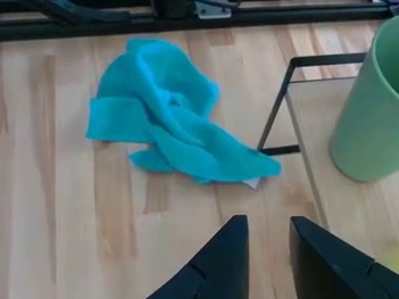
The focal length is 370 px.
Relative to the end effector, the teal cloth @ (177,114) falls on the left.
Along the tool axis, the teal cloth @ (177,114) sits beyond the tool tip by 35.3 centimetres.
